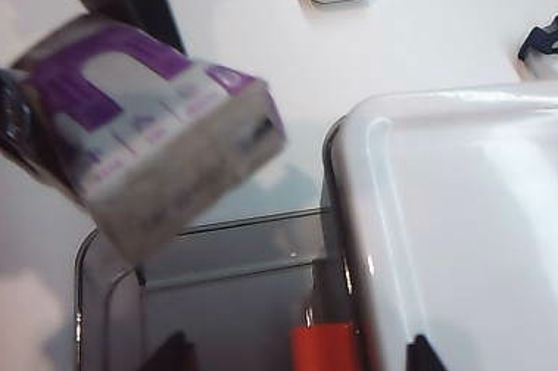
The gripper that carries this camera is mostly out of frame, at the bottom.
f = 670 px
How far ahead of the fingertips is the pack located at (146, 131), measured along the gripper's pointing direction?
2.7 in
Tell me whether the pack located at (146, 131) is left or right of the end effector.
left
